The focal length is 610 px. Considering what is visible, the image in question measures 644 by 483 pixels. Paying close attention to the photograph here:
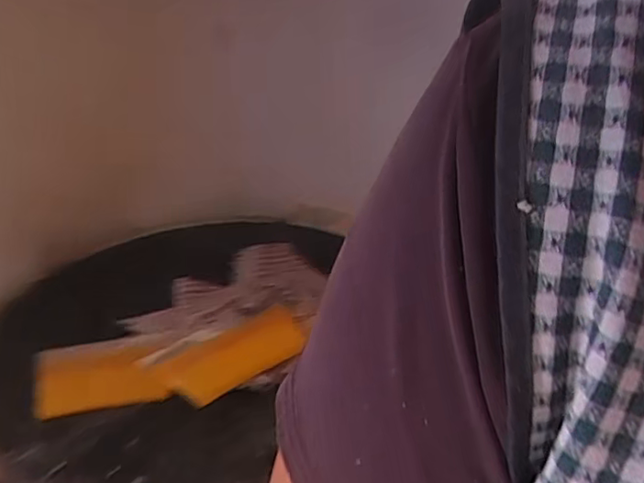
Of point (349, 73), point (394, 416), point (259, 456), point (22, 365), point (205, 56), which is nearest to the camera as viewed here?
point (394, 416)

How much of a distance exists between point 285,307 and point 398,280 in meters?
0.650

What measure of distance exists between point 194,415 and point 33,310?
0.280 metres

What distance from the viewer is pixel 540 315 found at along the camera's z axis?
16.6 cm

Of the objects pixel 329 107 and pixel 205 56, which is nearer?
pixel 205 56

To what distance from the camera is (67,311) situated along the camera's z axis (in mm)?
847

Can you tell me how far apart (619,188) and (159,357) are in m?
0.714

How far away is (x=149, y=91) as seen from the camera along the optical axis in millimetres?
442

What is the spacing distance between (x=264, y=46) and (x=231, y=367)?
1.532 ft

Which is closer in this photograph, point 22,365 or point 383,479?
point 383,479

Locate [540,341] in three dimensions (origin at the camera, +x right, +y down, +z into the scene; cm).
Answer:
(6.0, 2.7, 16.8)

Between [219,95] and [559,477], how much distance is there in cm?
36.2

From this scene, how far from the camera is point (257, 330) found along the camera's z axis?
80.8 centimetres

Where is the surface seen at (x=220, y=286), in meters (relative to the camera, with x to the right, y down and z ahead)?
(-0.154, 0.069, 0.928)

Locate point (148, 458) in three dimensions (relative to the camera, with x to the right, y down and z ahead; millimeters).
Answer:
(-191, 239, 672)

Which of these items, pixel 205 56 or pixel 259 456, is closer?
pixel 205 56

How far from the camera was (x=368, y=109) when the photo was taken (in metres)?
0.551

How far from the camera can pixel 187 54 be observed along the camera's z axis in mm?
377

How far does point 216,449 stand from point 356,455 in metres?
0.508

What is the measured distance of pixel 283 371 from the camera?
745mm

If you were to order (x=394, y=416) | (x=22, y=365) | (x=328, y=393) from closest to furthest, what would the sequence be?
(x=394, y=416), (x=328, y=393), (x=22, y=365)

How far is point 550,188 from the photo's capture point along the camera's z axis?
0.162 m

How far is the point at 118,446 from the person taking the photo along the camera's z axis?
2.266 ft
